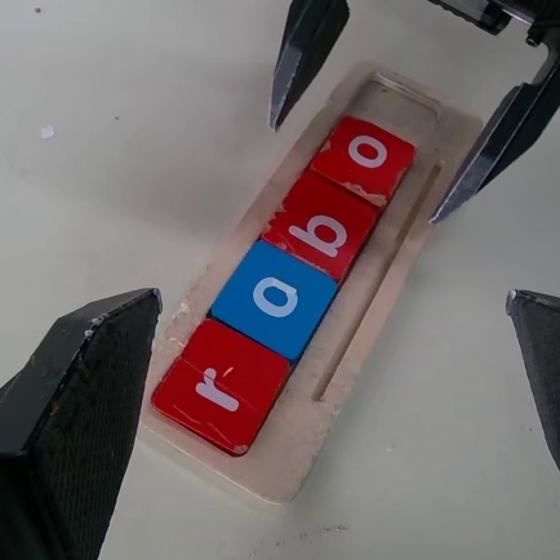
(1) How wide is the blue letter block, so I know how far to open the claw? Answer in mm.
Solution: 32 mm
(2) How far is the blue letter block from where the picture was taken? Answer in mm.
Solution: 166 mm
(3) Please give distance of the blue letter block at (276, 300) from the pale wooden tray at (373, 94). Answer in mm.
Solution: 103 mm
